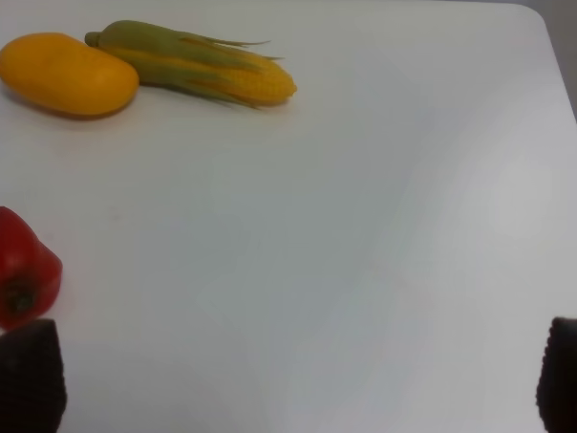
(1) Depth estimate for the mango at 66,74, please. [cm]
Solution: 46.3 cm
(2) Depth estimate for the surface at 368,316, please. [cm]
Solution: 37.6 cm
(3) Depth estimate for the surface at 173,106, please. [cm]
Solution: 50.7 cm
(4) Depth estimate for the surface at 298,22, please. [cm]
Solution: 58.1 cm
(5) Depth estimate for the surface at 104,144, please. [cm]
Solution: 48.0 cm
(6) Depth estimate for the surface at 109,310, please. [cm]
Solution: 38.4 cm
